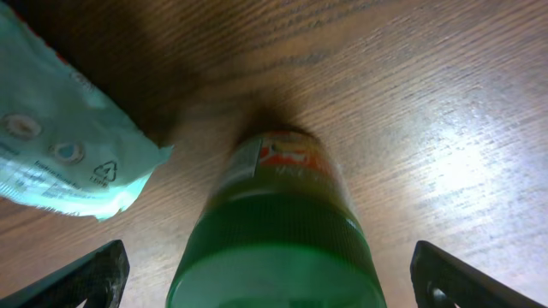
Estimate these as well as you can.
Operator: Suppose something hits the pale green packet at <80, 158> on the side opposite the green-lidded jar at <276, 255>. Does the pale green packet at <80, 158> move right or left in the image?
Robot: Right
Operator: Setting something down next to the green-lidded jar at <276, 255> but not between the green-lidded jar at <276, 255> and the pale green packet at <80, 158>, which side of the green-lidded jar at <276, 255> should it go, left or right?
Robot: Right
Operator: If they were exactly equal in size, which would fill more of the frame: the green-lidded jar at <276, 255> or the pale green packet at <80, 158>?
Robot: The green-lidded jar
